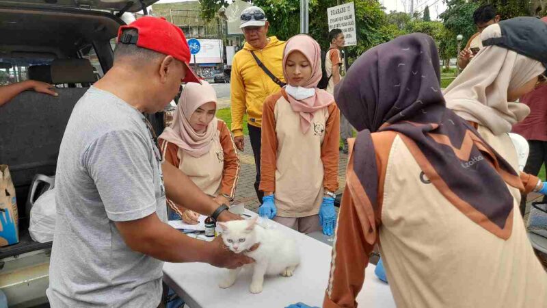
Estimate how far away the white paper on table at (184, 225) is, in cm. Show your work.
Edges: (167, 222), (206, 217)
True size ≈ 23.6 cm
Size in pixels = √((206 - 167)² + (222 - 217)²) = 39 px
Focal length ≈ 370 px
Distance from the camera = focal length · true size / size in pixels = 370 · 23.6 / 39 = 223.9 cm
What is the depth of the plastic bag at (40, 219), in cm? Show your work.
Edges: (47, 190), (42, 242)
True size ≈ 35.7 cm
Size in pixels = √((47 - 42)² + (242 - 190)²) = 52 px
Distance from the camera = focal length · true size / size in pixels = 370 · 35.7 / 52 = 254.0 cm
